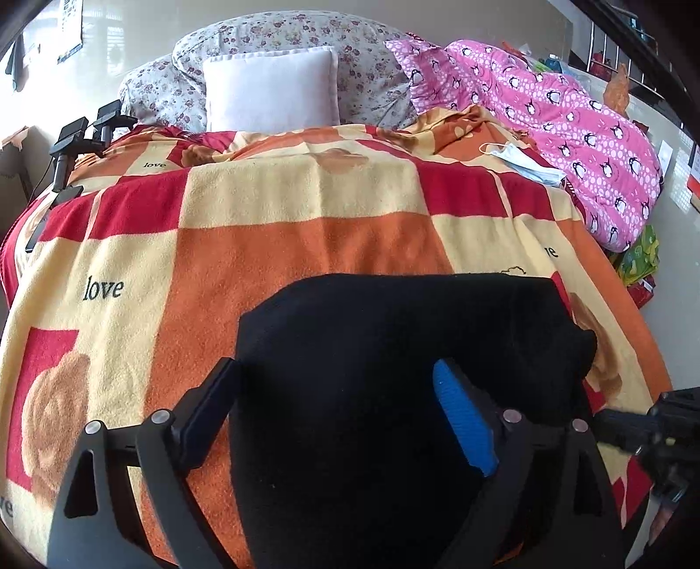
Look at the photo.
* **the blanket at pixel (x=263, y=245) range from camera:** 21.8 centimetres.
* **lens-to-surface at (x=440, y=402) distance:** 10.2 centimetres.
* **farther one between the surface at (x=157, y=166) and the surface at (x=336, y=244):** The surface at (x=157, y=166).
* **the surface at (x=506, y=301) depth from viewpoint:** 13.1 centimetres.
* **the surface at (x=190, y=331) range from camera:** 16.7 centimetres.
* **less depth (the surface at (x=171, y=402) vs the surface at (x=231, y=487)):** The surface at (x=231, y=487).
